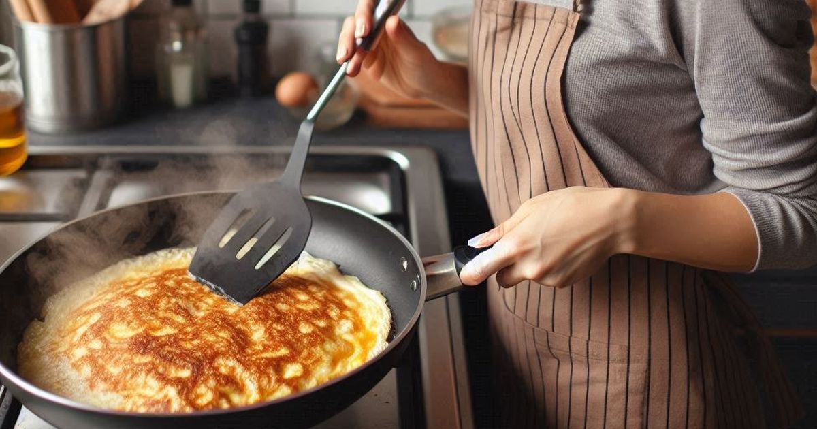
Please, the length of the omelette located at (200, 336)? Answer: around 24.8 cm
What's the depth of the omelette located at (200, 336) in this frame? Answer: Depth: 87.7 cm.
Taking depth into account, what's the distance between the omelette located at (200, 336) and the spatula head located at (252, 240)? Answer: Roughly 14.1 cm in a straight line.
